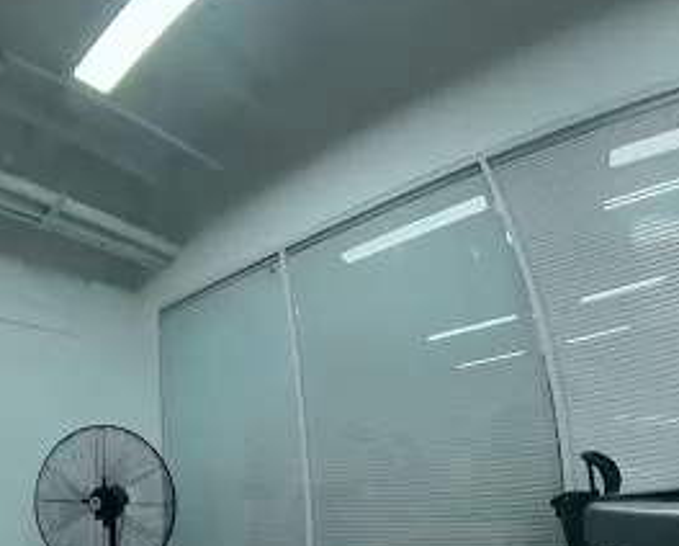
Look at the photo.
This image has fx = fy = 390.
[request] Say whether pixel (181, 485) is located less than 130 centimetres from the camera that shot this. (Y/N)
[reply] N
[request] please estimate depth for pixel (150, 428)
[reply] Depth: 215 centimetres.
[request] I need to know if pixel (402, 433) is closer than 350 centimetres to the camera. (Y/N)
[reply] Y
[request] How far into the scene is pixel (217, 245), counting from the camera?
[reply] That's 239 centimetres.
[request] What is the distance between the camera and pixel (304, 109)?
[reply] Maybe 239 centimetres.
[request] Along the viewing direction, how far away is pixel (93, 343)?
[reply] It's roughly 216 centimetres from the lens.
